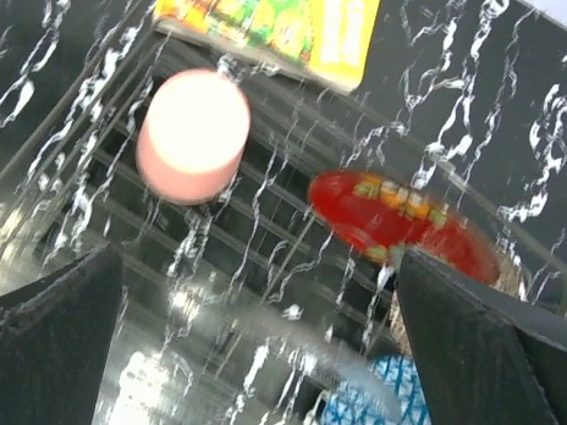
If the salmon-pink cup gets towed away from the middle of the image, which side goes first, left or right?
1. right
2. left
2. left
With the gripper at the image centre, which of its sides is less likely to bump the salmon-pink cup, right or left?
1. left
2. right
2. right
